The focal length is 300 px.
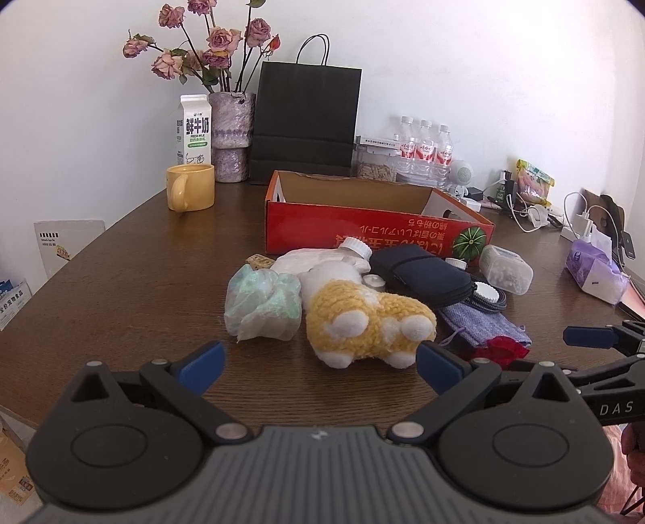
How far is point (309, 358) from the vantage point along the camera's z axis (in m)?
0.237

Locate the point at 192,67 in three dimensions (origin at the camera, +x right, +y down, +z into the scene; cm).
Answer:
(-33.5, -52.7, 60.8)

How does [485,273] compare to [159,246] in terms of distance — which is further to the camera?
[159,246]

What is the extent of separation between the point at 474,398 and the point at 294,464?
5.2 cm

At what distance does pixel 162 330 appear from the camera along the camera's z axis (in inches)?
9.53

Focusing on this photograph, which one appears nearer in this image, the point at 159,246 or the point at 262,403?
the point at 262,403

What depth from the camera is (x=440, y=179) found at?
844mm

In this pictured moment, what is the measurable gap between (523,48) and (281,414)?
1247 mm

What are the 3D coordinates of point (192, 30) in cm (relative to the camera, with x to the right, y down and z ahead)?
(-37.6, -69.9, 61.4)

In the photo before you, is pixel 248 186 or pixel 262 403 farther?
pixel 248 186

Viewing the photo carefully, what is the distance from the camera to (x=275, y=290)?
0.230 m

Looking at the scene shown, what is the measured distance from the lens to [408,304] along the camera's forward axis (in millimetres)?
222

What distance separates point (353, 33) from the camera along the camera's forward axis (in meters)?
0.666

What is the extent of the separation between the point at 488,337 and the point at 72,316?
0.419m

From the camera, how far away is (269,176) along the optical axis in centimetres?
74.3

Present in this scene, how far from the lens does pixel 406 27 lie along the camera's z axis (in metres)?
0.656

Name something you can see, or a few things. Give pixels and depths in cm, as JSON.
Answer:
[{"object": "yellow-and-white plush toy", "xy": [363, 323], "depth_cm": 20.5}, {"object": "dark brown wooden table", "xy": [121, 290], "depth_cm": 28.2}, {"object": "screw cap", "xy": [356, 247], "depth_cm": 35.2}, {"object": "crumpled pale green bag", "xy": [262, 306], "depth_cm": 21.9}]

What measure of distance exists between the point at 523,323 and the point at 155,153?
0.993m
